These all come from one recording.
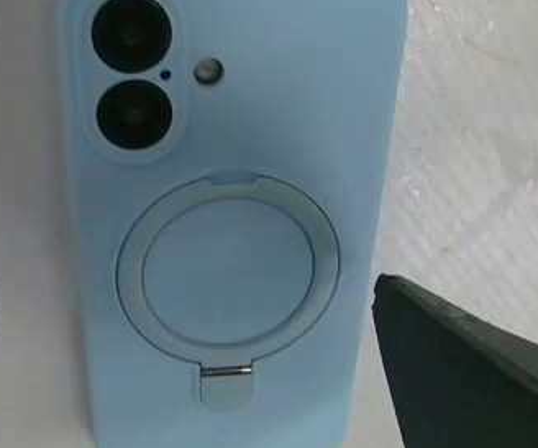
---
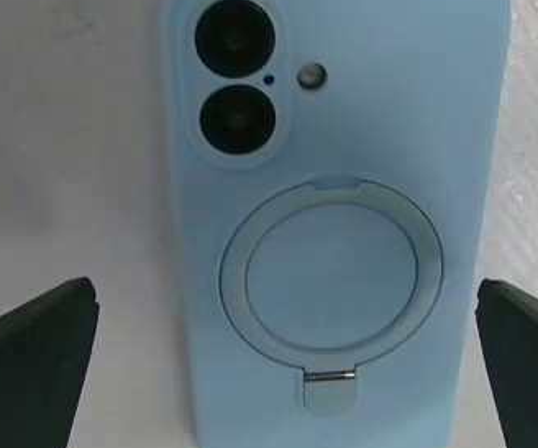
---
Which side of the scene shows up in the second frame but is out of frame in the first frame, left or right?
Left.
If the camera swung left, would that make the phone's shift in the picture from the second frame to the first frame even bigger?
No.
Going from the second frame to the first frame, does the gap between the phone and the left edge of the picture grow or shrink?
Shrink.
